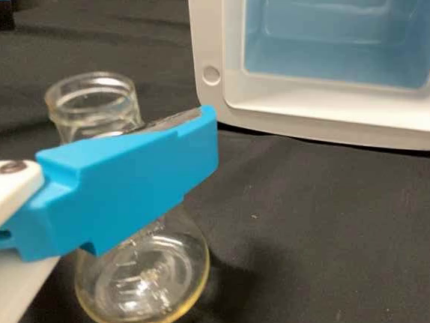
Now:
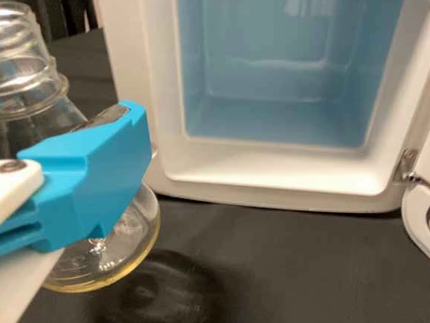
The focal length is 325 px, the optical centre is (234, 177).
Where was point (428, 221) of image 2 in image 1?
out of view
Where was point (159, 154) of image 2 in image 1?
[222, 83]
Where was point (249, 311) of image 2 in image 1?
[304, 222]
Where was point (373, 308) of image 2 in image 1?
[423, 230]
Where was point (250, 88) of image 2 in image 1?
[308, 29]
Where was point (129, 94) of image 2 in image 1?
[200, 17]
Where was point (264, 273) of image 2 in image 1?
[317, 195]
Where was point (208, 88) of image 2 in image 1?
[265, 28]
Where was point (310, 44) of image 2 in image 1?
out of view
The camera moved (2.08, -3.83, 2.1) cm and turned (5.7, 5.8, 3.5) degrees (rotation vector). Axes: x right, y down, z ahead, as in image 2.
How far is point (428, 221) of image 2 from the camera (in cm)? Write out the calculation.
Same point in image 1: out of view, so can't triangulate
Estimated depth ≈ 27.1 cm
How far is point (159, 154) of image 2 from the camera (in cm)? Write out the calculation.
Same point in image 1: (222, 83)
Lens distortion: small
Without the rotation = (222, 83) rotated by (-5.7, -5.8, -3.5) degrees = (185, 118)
Disparity in y = 118 − 154 = -36 px
Pixels from centre = 118 − 177 = -59 px
Depth = (focal length × move down − pixels from centre × move ahead) / disparity = (325 × (-3.83) − (-59) × 2.1) / (-36) = (-1244.75 − (-123.9)) / (-36) = -1120.85 / (-36) = 31.1 cm
